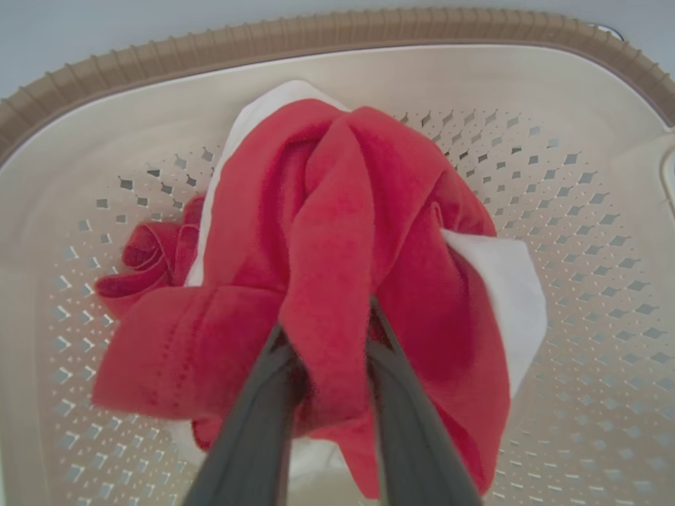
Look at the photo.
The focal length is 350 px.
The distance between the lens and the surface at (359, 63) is 131 millimetres.
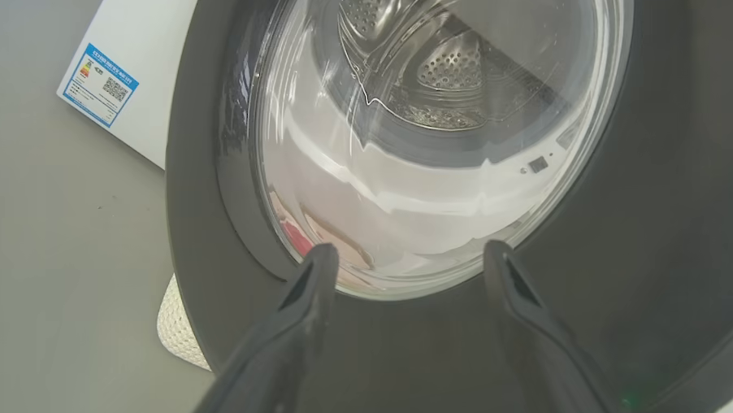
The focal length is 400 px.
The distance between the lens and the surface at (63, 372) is 473 millimetres.
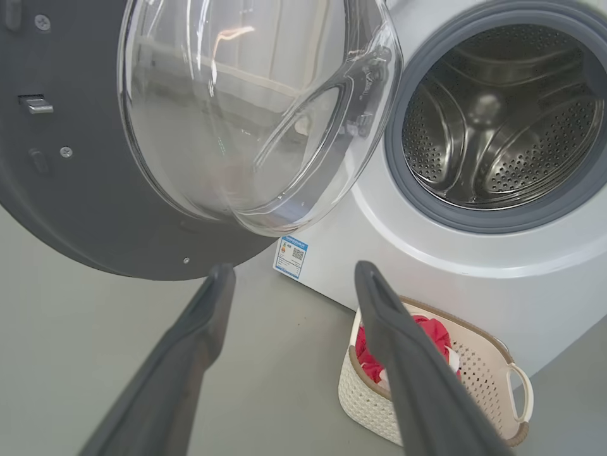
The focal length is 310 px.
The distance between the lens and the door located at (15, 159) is 176 millimetres.
